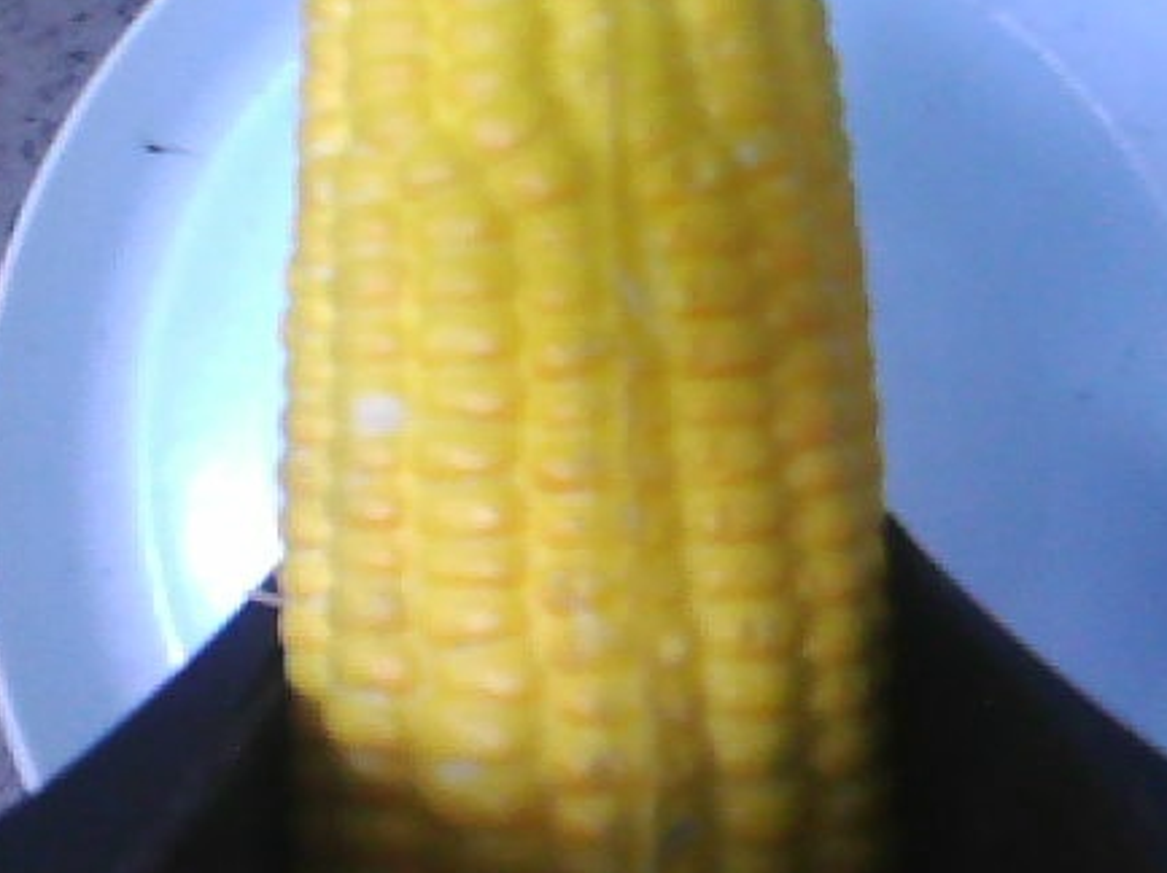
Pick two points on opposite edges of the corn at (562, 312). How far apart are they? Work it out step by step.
Real span ≈ 4.1 cm
Edge pixels: (292, 312), (869, 312)
Span in the image = 869 - 292 = 577 px
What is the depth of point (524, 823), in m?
0.08
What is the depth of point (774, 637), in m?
0.08
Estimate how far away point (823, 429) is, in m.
0.09
